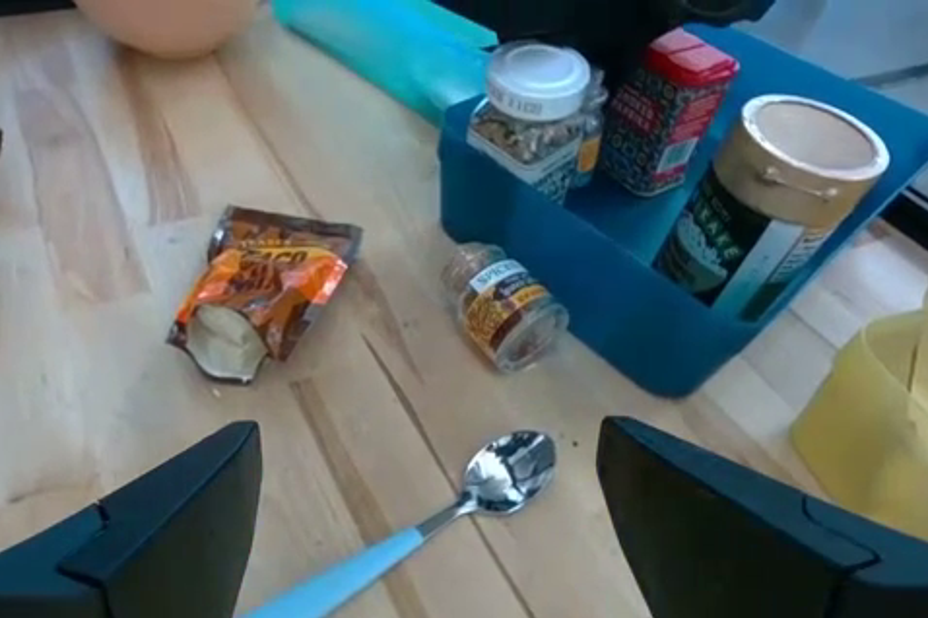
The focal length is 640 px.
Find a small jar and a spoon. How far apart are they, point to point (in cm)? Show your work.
Small jar: at (511, 317), depth ≈ 28.1 cm
Spoon: at (511, 465), depth ≈ 25.8 cm
Offset across the image ≈ 6.1 cm
Depth offset = 28.1 - 25.8 = 2.3 cm
Straight-line distance = √(offset across the image² + depth offset²) = √(6.1² + 2.3²) = 6.5 cm
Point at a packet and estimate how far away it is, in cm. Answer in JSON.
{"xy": [278, 255], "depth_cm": 32.8}
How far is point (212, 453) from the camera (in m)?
0.090
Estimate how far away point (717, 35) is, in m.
0.425
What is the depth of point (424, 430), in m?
0.282
